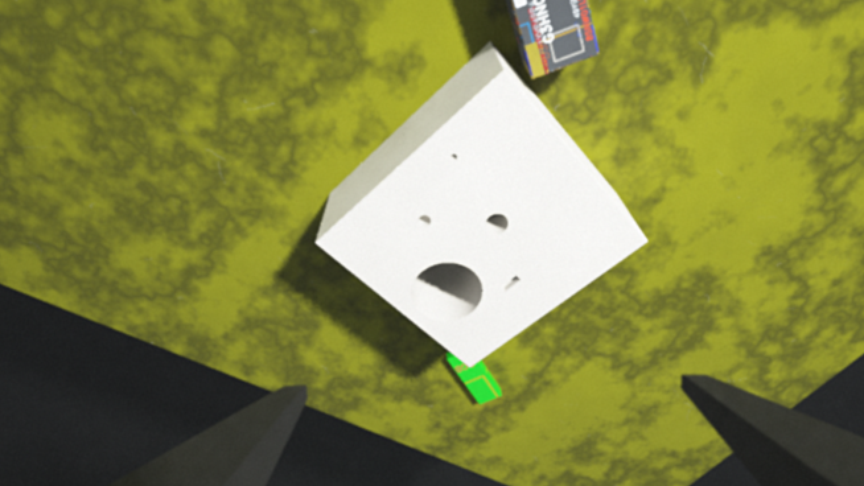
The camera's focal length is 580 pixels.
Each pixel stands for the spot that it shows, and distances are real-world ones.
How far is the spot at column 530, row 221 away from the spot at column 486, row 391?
approximately 0.222 metres

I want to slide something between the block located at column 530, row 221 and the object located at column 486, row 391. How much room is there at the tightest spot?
approximately 0.038 metres

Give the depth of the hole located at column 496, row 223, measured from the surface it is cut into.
approximately 0.024 metres

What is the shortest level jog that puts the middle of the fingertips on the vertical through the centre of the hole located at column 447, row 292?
approximately 0.119 metres

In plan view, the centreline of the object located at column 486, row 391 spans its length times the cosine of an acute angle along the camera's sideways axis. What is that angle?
approximately 61°

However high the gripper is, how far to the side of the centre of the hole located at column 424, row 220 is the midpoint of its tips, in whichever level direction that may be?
approximately 0.066 metres

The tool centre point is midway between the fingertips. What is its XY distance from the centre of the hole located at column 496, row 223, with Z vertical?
approximately 0.072 metres

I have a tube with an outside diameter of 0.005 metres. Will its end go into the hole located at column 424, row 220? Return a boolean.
true

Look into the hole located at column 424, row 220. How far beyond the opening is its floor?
approximately 0.007 metres

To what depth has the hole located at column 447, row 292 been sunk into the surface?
approximately 0.068 metres

